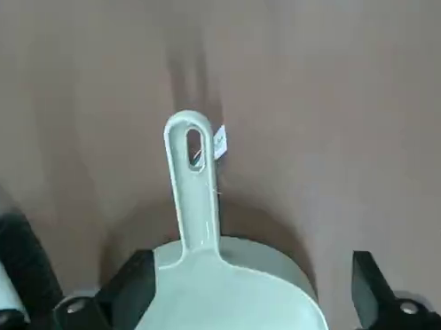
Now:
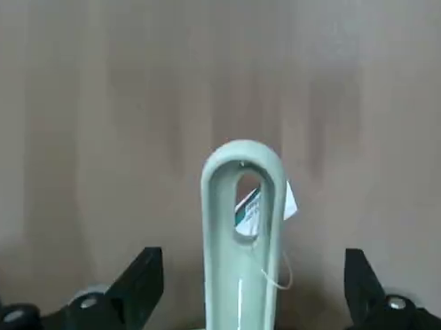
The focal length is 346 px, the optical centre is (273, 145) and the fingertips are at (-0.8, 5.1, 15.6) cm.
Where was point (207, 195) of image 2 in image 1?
[168, 144]
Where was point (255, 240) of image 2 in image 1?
[201, 168]
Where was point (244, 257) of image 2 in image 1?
[194, 178]
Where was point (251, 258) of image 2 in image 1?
[199, 178]
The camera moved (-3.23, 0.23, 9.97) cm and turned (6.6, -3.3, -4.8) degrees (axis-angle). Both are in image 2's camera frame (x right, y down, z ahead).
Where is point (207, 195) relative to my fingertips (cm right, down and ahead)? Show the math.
In image 1: (168, 144)
Lens distortion: small
Without the rotation = (168, 144) rotated by (-6.6, 3.3, 4.8) degrees = (188, 176)
Shift in x = 188 - 207 = -19 px
Pixels from centre = 188 - 273 = -85 px
Depth = (focal length * move right - pixels from centre * move ahead) / shift = (346 * (-3.23) - (-85) * 9.97) / (-19) = (-1117.58 - (-847.45)) / (-19) = -270.13 / (-19) = 14.2 cm
Right of the camera = (x - centre x) * depth / focal length = (207 - 273) * 14.2 / 346 = -2.7 cm
Down from the camera = (y - centre y) * depth / focal length = (195 - 145) * 14.2 / 346 = 2.1 cm
Offset = (right, down, depth) - fingertips = (-2.7, 2.1, 14.2) - (-0.8, 5.1, 15.6) = (-1.9, -3.0, -1.4) cm
Between the fingers? no
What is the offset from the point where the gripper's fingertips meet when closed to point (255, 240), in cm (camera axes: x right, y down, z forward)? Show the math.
In image 1: (201, 168)
Lens distortion: small
Without the rotation = (201, 168) rotated by (-6.6, 3.3, 4.8) degrees = (217, 203)
Shift in x = 217 - 255 = -38 px
Pixels from centre = 217 - 273 = -56 px
Depth = (focal length * move right - pixels from centre * move ahead) / shift = (346 * (-3.23) - (-56) * 9.97) / (-38) = (-1117.58 - (-558.32)) / (-38) = -559.26 / (-38) = 14.7 cm
Right of the camera = (x - centre x) * depth / focal length = (255 - 273) * 14.7 / 346 = -0.8 cm
Down from the camera = (y - centre y) * depth / focal length = (240 - 145) * 14.7 / 346 = 4.0 cm
Offset = (right, down, depth) - fingertips = (-0.8, 4.0, 14.7) - (-0.8, 5.1, 15.6) = (0.0, -1.1, -0.9) cm
Between the fingers? maybe
